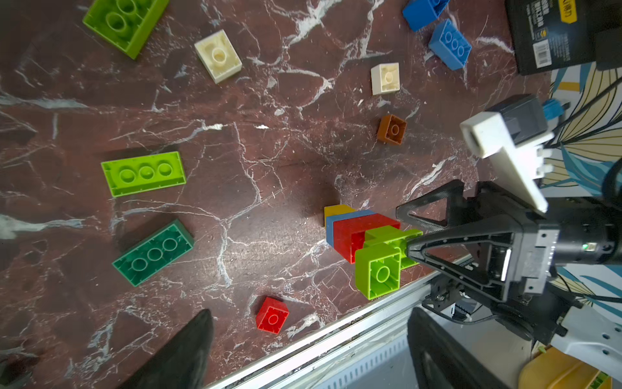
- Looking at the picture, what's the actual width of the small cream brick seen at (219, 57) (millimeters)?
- 32 mm
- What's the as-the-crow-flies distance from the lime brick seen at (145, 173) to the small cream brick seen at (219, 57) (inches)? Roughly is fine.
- 5 in
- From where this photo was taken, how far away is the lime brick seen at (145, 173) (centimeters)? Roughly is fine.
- 22 cm
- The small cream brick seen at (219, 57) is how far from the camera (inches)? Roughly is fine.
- 8 in
